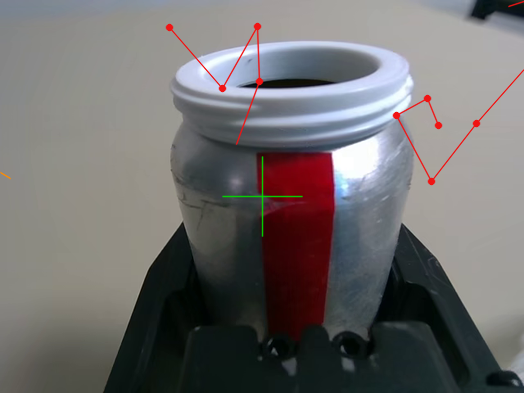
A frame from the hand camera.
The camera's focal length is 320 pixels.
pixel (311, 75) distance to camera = 9.1cm
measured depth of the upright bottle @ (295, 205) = 6.2cm
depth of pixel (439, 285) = 7.7cm
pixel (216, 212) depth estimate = 6.7cm
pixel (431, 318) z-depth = 7.4cm
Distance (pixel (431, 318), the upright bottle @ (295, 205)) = 4.3cm
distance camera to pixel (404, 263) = 8.4cm
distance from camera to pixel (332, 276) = 7.1cm
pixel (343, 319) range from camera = 8.0cm
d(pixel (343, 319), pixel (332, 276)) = 1.6cm
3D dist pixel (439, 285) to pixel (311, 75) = 6.4cm
